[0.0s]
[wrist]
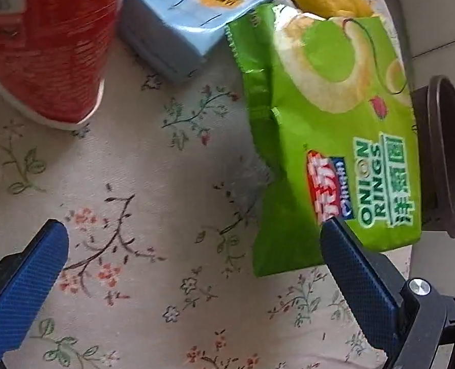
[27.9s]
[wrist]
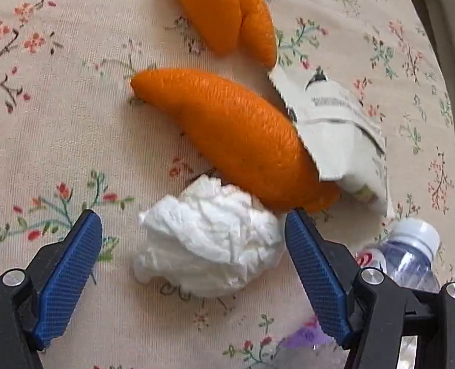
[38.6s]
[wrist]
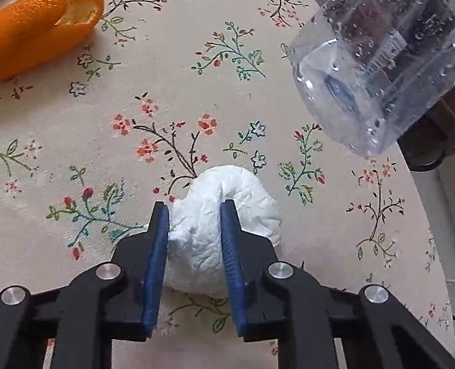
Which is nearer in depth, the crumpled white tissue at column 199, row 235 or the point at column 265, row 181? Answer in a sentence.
That's the crumpled white tissue at column 199, row 235.
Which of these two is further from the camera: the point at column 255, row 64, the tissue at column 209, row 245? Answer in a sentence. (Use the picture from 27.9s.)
My answer is the point at column 255, row 64.
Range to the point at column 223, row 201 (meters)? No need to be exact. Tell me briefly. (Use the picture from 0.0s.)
0.18 meters, roughly.
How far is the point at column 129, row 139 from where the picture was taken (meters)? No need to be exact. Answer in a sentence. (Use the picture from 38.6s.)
It's roughly 0.15 meters from the lens.
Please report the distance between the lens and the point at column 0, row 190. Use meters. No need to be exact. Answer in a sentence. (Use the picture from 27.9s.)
It's about 0.10 meters away.
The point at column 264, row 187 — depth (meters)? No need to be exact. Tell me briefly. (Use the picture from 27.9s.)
Somewhere near 0.12 meters.
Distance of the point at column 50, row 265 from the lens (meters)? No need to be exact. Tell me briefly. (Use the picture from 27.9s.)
0.08 meters or so.
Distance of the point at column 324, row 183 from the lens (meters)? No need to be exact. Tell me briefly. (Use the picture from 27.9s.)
Roughly 0.13 meters.
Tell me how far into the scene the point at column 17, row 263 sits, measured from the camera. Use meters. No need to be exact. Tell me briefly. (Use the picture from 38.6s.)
Approximately 0.12 meters.
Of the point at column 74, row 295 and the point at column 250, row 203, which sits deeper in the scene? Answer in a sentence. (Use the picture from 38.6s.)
The farther one is the point at column 250, row 203.
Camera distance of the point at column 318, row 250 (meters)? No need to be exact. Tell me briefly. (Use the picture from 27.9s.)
0.10 meters.
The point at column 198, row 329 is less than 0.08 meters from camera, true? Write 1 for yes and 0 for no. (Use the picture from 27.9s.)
0
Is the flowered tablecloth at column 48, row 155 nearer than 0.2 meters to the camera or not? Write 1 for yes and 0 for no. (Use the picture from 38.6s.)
1
